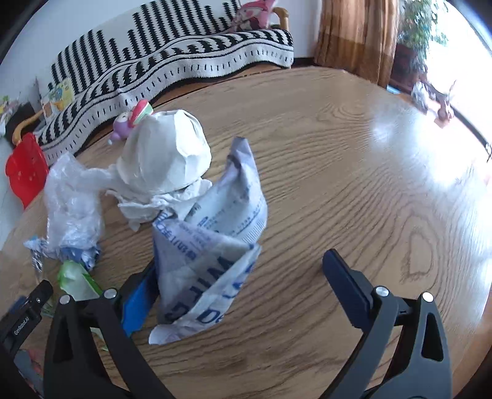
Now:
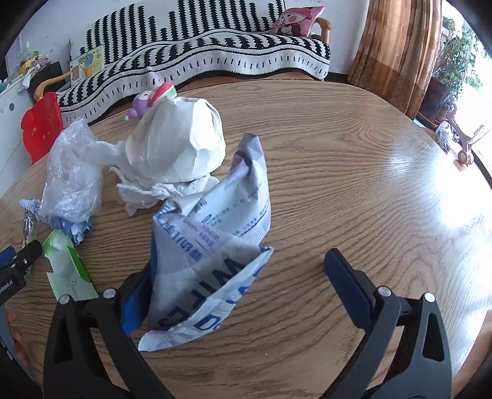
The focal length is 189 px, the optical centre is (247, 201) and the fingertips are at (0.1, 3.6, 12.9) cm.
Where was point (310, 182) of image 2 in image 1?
[295, 165]
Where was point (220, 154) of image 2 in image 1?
[206, 157]
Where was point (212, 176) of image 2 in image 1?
[204, 179]
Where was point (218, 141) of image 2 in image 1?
[202, 145]
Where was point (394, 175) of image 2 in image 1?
[374, 142]
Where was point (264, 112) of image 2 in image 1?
[240, 110]
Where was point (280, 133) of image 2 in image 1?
[259, 126]
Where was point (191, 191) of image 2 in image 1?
[187, 196]
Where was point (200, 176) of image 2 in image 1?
[193, 181]
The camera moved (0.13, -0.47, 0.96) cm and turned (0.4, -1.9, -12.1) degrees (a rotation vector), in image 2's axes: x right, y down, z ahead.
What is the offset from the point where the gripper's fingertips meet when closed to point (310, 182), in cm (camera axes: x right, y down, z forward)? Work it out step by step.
Same point in image 1: (295, 165)
Lens distortion: small
Corrected for the turn = (295, 165) rotated by (-0.4, 1.9, 12.1) degrees = (308, 178)
Shift in y = 178 - 182 = -4 px, too small to triangulate
Depth ≈ 15.3 cm
Right of the camera ≈ 5.3 cm
Down from the camera ≈ -1.7 cm
Offset = (right, down, depth) - fingertips = (5.3, -1.7, 15.3) - (0.1, 3.6, 12.9) = (5.2, -5.3, 2.4) cm
Is that point where the fingertips would close? no
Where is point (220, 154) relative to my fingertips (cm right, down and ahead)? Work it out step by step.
Same point in image 1: (206, 157)
Lens distortion: small
Corrected for the turn = (206, 157) rotated by (-0.4, 1.9, 12.1) degrees = (222, 152)
Shift in x = 222 - 220 = 2 px, too small to triangulate
Depth ≈ 14.6 cm
Right of the camera ≈ -2.1 cm
Down from the camera ≈ -3.8 cm
Offset = (right, down, depth) - fingertips = (-2.1, -3.8, 14.6) - (0.1, 3.6, 12.9) = (-2.2, -7.4, 1.7) cm
Is that point where the fingertips would close? no
